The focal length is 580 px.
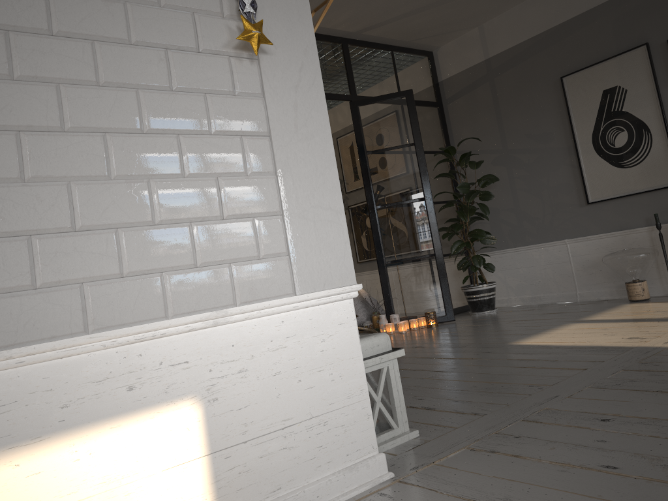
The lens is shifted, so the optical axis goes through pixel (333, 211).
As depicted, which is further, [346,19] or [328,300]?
[346,19]

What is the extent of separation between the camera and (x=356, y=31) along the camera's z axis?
19.1 feet

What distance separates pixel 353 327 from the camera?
1.80 meters

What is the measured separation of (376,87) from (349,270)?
455 centimetres

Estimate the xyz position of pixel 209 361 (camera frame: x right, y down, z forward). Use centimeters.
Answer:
(-32, 39, 150)

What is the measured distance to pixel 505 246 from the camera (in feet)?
20.1

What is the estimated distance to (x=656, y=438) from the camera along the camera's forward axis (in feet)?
5.69

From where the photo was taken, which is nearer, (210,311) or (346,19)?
(210,311)

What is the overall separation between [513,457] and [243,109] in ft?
4.36

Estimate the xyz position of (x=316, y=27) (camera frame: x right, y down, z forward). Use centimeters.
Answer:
(-6, -63, 198)

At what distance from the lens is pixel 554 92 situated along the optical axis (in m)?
5.58

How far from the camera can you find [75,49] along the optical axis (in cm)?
141

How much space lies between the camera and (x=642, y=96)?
4.93 m

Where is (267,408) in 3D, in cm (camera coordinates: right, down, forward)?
(-18, 54, 158)

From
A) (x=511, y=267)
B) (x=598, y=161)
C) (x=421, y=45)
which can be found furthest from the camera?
(x=421, y=45)

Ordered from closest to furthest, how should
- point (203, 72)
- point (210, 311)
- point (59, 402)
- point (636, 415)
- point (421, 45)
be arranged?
point (59, 402), point (210, 311), point (203, 72), point (636, 415), point (421, 45)

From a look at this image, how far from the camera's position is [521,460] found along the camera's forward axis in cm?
173

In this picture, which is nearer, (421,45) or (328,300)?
(328,300)

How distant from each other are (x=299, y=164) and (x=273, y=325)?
49 cm

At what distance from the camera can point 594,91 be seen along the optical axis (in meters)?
5.25

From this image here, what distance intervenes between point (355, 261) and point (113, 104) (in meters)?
6.78

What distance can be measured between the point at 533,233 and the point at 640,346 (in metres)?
2.90

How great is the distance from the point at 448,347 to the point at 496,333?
495 mm
